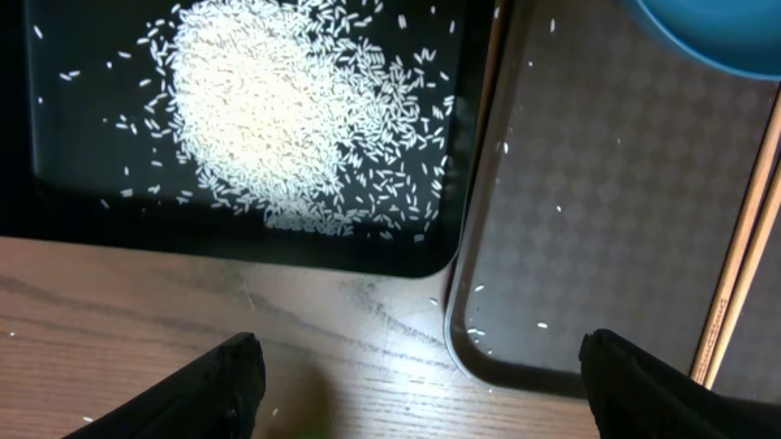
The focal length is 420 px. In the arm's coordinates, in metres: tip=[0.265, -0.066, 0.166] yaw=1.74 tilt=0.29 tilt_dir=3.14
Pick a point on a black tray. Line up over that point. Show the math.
Black tray: pixel (65, 153)
Spot straight below the gripper: (403, 212)
Error right in the image ≈ -0.204 m
Error up in the image ≈ 0.035 m
Image right, in the arm's axes = (cos(yaw), sin(yaw)) = (cos(1.74), sin(1.74)) = (-0.168, 0.986)
Image up, in the arm's axes = (-sin(yaw), cos(yaw)) = (-0.986, -0.168)
Move = error right · image right + error up · image up = -0.204 · (-0.168, 0.986) + 0.035 · (-0.986, -0.168) = (0.000, -0.207) m
Goal = tip + move = (0.265, -0.066) + (0.000, -0.207) = (0.265, -0.273) m
Distance to move = √(0.000² + (-0.207)²) = 0.207 m
Lined up to begin with (within 0.02 m)? 0.207 ≥ 0.02, so no
